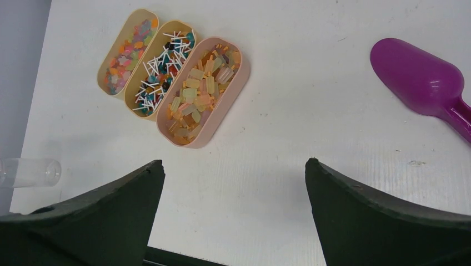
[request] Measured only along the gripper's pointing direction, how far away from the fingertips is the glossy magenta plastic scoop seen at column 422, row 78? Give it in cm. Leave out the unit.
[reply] 14.2
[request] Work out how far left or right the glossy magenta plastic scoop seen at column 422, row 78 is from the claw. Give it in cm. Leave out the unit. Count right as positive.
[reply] +21.6
